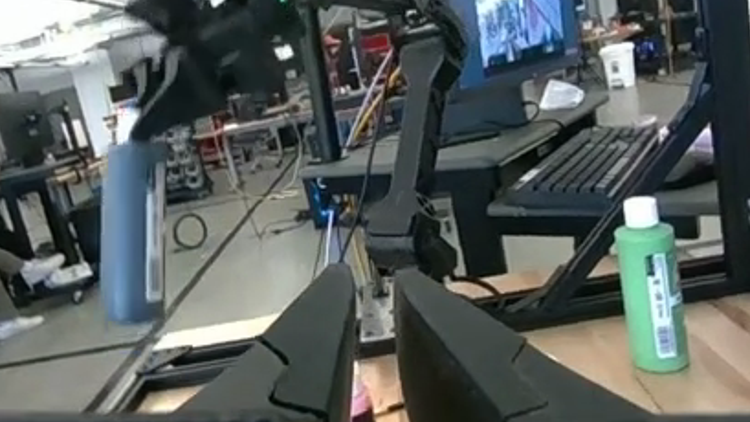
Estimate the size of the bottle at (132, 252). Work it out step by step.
Physical size ≈ 13.5 cm
Edges: (131, 324), (134, 142)
Size in pixels = √((134 - 131)² + (324 - 142)²) = 182 px
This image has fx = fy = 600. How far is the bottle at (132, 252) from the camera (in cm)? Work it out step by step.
Depth = focal length · physical size / size in pixels = 600 · 13.5 / 182 = 44.5 cm
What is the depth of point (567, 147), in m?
1.127
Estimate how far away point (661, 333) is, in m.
0.539
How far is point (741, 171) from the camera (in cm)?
62.0
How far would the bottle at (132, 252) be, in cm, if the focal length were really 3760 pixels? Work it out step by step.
Depth = focal length · physical size / size in pixels = 3760 · 13.5 / 182 = 278.9 cm
